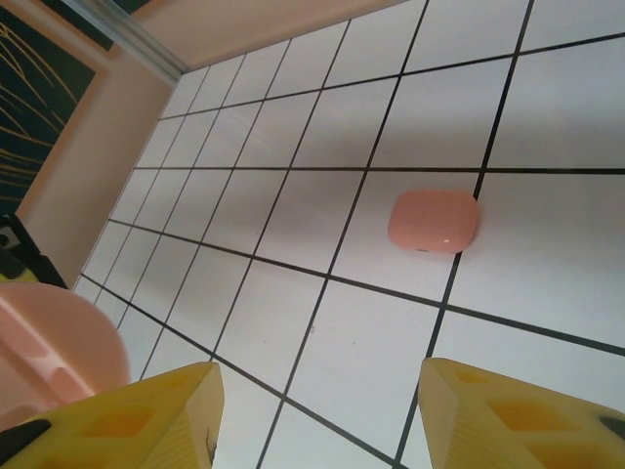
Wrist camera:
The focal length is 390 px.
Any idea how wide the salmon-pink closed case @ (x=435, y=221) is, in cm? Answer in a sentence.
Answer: The salmon-pink closed case @ (x=435, y=221) has a width of 6.0 cm.
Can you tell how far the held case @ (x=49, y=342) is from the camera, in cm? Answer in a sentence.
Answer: The held case @ (x=49, y=342) appears at a camera distance of 8.4 cm.
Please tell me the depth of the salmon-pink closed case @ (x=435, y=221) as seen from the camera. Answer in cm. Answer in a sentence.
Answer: The salmon-pink closed case @ (x=435, y=221) lies at roughly 25.4 cm from the camera.
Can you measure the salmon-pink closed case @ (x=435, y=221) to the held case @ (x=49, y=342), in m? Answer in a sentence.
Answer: distance from the salmon-pink closed case @ (x=435, y=221) to the held case @ (x=49, y=342) is roughly 0.222 m
